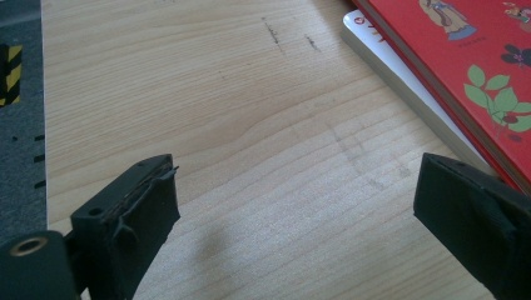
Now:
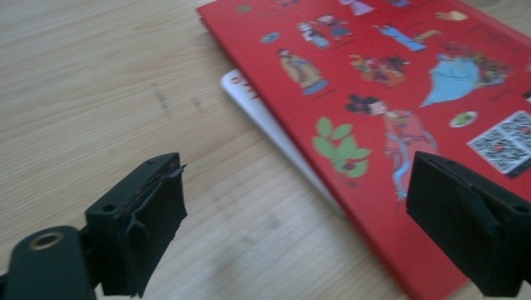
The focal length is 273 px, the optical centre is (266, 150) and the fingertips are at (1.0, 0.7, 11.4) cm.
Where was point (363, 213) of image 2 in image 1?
[530, 169]
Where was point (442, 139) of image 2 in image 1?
out of view
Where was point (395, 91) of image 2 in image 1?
out of view
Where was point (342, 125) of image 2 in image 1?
[498, 76]
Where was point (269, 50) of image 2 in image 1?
out of view
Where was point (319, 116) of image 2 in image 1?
[470, 64]
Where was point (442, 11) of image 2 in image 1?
out of view
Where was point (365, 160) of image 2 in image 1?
[529, 115]
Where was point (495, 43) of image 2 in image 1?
out of view
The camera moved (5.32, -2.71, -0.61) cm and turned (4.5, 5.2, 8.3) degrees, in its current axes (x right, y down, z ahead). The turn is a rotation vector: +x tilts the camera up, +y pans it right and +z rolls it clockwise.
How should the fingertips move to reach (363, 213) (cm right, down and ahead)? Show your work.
Match in image 1: (530, 169)
Lens distortion: small
With the camera's turn undone = (530, 169) rotated by (-4.5, -5.2, -8.3) degrees = (488, 154)
Parallax in x = 488 - 363 = 125 px
Pixels from centre = 488 - 266 = 222 px
Depth = (focal length × move right - pixels from centre × move ahead) / parallax = (273 × 5.32 - 222 × (-0.61)) / 125 = (1452.36 - (-135.42)) / 125 = 1587.78 / 125 = 12.7 cm
Right of the camera = (x - centre x) × depth / focal length = (363 - 266) × 12.7 / 273 = 4.5 cm
Down from the camera = (y - centre y) × depth / focal length = (213 - 150) × 12.7 / 273 = 2.9 cm
Offset = (right, down, depth) - fingertips = (4.5, 2.9, 12.7) - (1.0, 0.7, 11.4) = (3.5, 2.2, 1.3) cm
Would the fingertips close on that exact spot? no
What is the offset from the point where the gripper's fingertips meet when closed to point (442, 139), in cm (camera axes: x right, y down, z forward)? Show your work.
Match in image 1: out of view, so can't triangulate
Depth ≈ 14.4 cm
Right of the camera = (x - centre x) × depth / focal length = (442 - 266) × 14.4 / 273 = 9.3 cm
Down from the camera = (y - centre y) × depth / focal length = (139 - 150) × 14.4 / 273 = -0.6 cm
Offset = (right, down, depth) - fingertips = (9.3, -0.6, 14.4) - (1.0, 0.7, 11.4) = (8.3, -1.3, 3.0) cm
Would the fingertips close on that exact spot? no
